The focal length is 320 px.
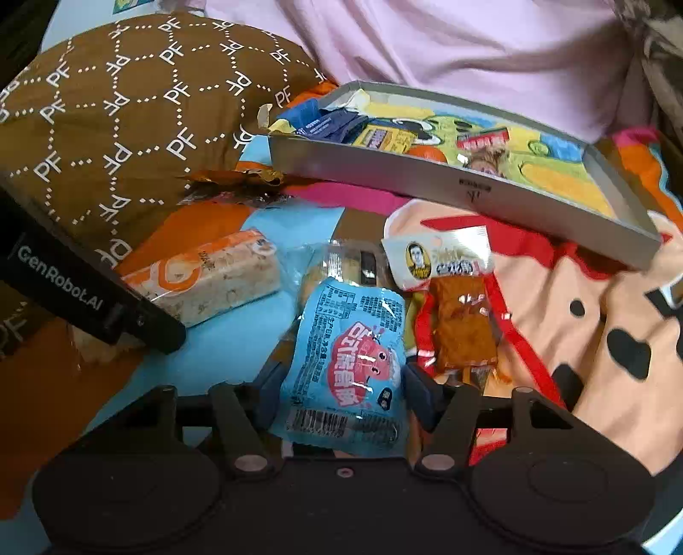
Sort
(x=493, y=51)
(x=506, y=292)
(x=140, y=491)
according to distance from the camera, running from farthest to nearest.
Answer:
1. (x=493, y=51)
2. (x=506, y=292)
3. (x=140, y=491)

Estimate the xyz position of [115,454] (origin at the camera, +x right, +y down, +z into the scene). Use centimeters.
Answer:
(-4.8, 3.4, 4.8)

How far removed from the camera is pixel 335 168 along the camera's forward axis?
0.762 ft

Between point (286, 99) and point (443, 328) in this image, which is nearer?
point (443, 328)

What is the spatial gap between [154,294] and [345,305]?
3.78 inches

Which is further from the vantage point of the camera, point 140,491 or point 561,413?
point 561,413

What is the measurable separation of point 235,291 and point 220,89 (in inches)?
10.36

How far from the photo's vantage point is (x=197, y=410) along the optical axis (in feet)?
0.264

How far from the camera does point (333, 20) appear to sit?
352mm

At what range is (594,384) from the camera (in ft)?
0.427

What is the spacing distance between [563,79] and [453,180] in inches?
15.68

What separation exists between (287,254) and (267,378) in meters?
0.107

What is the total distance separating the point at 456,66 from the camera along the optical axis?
36.0 cm

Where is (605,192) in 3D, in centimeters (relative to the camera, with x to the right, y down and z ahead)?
(30.1, -11.7, 26.3)

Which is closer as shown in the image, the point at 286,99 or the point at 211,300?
the point at 211,300

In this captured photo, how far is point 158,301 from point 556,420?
0.553 feet

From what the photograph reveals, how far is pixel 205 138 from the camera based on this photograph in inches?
10.77

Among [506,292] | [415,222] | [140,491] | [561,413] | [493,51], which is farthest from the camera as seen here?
[493,51]

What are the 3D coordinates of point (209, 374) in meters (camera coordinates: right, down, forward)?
(-0.068, 0.040, 0.146)

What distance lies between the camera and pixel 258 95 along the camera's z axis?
305 mm

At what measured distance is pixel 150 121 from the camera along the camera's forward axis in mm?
247

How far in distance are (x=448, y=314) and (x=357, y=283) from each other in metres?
0.056

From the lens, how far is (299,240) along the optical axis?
0.204 meters
